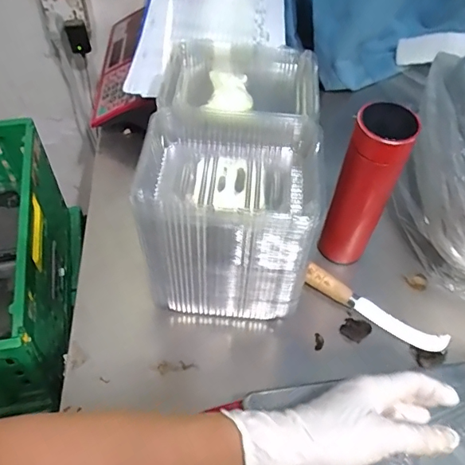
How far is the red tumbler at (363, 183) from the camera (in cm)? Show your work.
Edges: (395, 103), (329, 261)
Actual span ≈ 20.2 cm
Span in pixels = sqrt((395 - 329)^2 + (261 - 103)^2) = 171 px
Focal length ≈ 460 px
Distance from the camera = focal length * actual span / span in pixels = 460 * 20.2 / 171 = 54.3 cm
